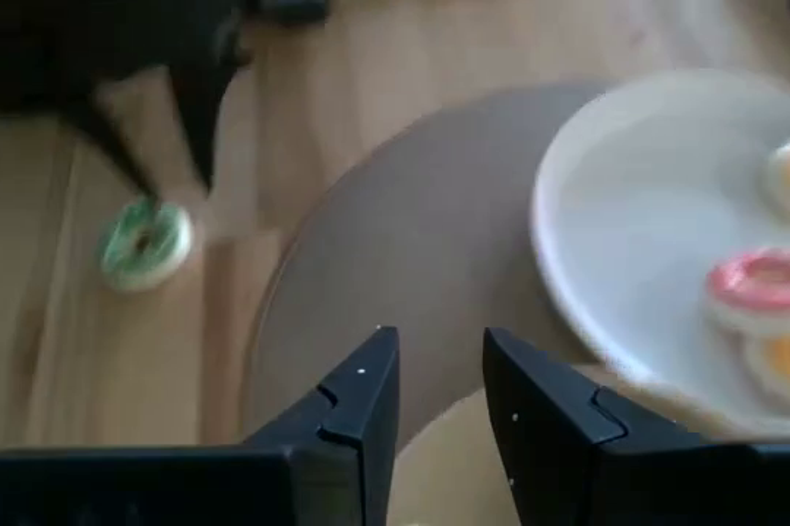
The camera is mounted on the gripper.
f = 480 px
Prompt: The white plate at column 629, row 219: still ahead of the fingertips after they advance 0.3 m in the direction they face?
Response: nope

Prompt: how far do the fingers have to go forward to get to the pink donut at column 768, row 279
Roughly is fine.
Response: 0.10 m ahead.

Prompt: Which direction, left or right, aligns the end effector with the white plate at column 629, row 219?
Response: From what I can see, right.

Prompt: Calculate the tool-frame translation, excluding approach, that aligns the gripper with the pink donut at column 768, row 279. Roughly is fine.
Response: The gripper should go 0.15 m to the right and 0.02 m down.

